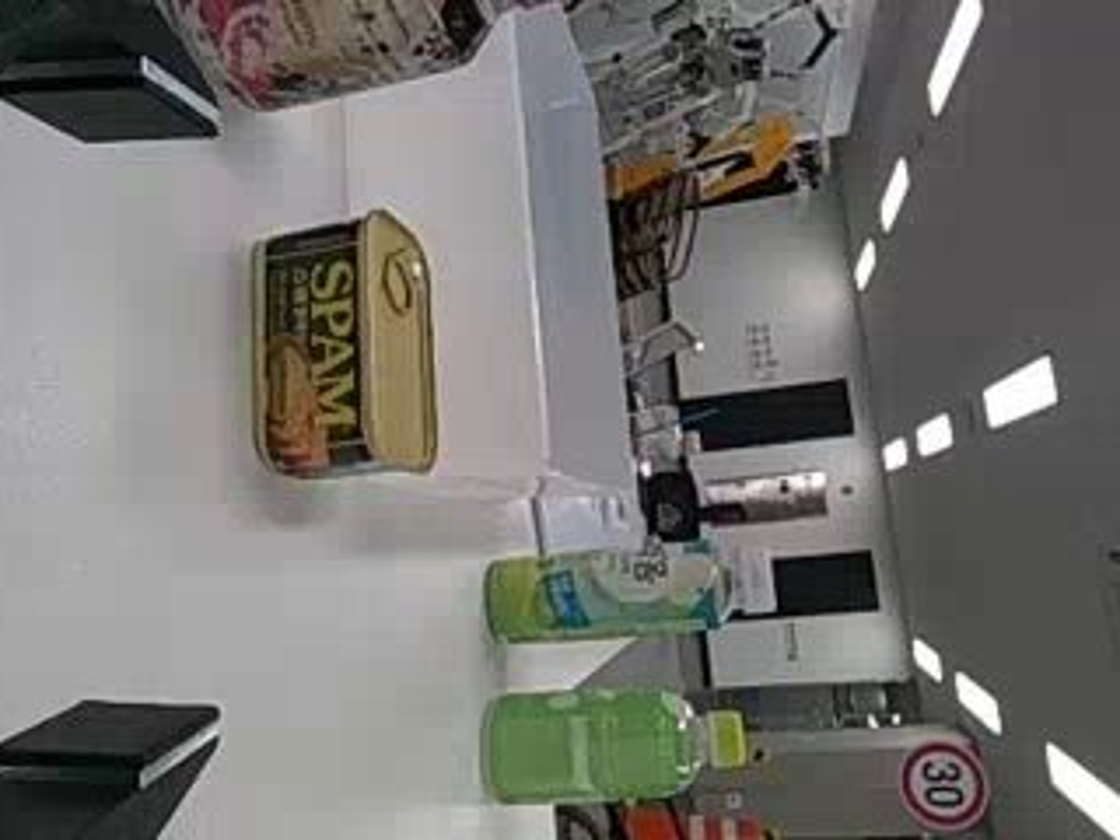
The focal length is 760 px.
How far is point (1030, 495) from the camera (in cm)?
453.6
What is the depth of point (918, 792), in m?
4.176
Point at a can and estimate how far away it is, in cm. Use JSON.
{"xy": [344, 302], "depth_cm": 27.8}
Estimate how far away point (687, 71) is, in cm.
394.1
